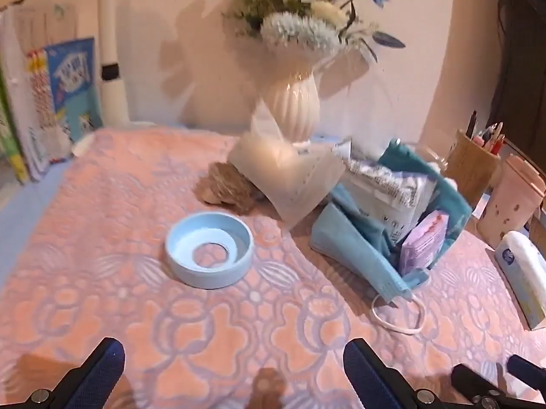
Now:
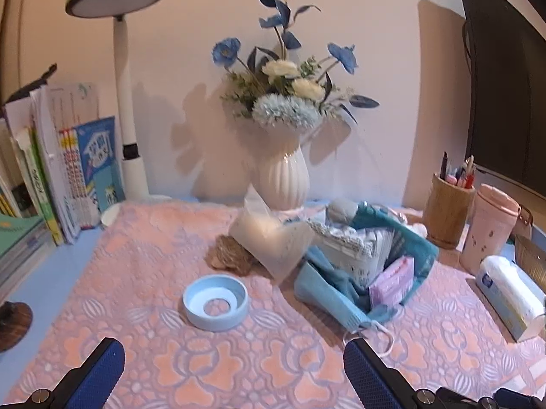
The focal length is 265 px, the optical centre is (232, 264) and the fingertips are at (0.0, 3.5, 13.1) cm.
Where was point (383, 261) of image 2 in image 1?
[419, 214]
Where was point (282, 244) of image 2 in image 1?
[299, 177]
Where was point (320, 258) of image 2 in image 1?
[347, 200]
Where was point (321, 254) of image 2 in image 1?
[347, 195]
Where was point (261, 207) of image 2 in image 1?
[273, 128]
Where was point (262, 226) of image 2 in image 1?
[274, 152]
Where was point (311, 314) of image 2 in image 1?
[332, 270]
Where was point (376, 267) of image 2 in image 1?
[411, 220]
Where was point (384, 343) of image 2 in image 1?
[414, 315]
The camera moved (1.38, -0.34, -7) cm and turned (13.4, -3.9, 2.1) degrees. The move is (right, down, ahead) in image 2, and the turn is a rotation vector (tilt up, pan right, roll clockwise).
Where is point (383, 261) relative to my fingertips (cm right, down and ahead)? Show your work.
In image 1: (419, 214)
Lens distortion: too large to triangulate
Depth ≈ 25.2 cm
Right of the camera ≈ 16.2 cm
Down from the camera ≈ -0.4 cm
Offset = (right, down, depth) - fingertips = (16.2, -0.4, 25.2) - (0.0, 3.5, 13.1) = (16.2, -3.9, 12.1) cm
Is that point where the fingertips would close? no
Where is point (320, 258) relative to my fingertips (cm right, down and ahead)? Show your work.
In image 1: (347, 200)
Lens distortion: too large to triangulate
Depth ≈ 26.6 cm
Right of the camera ≈ 9.2 cm
Down from the camera ≈ -0.6 cm
Offset = (right, down, depth) - fingertips = (9.2, -0.6, 26.6) - (0.0, 3.5, 13.1) = (9.2, -4.1, 13.5) cm
Is that point where the fingertips would close? no
